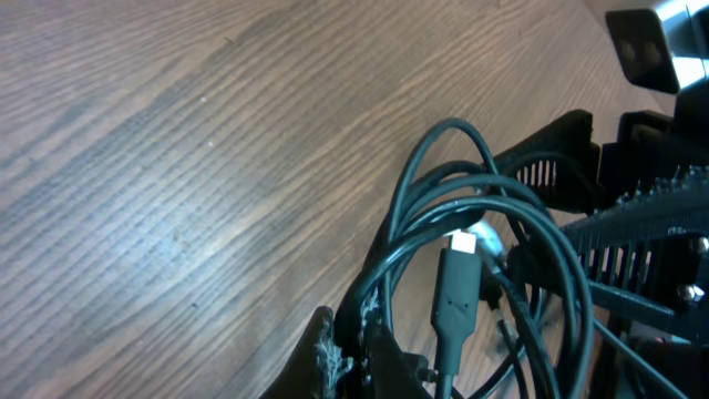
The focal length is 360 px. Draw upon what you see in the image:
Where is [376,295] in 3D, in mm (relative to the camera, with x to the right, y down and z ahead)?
(6, 28, 107)

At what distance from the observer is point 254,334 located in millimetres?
237

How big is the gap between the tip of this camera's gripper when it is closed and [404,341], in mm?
213

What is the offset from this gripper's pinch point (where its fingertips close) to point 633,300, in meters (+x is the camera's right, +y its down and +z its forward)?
(0.110, 0.006, 0.044)

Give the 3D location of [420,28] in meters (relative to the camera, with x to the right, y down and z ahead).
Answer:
(0.075, -0.198, 0.412)

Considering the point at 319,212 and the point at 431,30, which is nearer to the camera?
the point at 319,212

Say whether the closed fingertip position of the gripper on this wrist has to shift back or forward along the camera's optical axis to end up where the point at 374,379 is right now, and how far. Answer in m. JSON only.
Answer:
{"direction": "back", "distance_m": 0.035}

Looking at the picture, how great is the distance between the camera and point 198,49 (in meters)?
0.277

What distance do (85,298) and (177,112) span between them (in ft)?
0.434

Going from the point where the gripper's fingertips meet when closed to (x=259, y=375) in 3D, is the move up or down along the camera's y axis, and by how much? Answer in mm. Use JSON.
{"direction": "down", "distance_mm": 79}

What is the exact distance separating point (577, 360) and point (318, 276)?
176mm

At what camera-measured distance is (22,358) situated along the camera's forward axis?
183 mm

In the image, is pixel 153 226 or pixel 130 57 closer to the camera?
pixel 153 226

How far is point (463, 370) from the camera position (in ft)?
1.004

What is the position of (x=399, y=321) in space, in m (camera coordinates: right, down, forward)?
(0.035, 0.099, 0.291)

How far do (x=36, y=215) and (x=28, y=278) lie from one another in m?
0.035

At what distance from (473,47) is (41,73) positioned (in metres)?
0.430

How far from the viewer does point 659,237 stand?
130mm

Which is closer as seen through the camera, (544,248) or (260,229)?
(544,248)

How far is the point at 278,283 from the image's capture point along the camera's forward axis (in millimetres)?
255

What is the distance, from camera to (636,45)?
0.163 meters

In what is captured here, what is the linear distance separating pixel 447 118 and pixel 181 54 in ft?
0.833

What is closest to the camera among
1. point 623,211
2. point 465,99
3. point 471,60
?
point 623,211

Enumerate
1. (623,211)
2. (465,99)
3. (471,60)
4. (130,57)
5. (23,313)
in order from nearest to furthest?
(623,211), (23,313), (130,57), (465,99), (471,60)

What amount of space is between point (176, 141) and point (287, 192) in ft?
0.279

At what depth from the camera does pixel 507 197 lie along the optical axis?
126 mm

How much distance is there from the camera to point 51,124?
21.7 cm
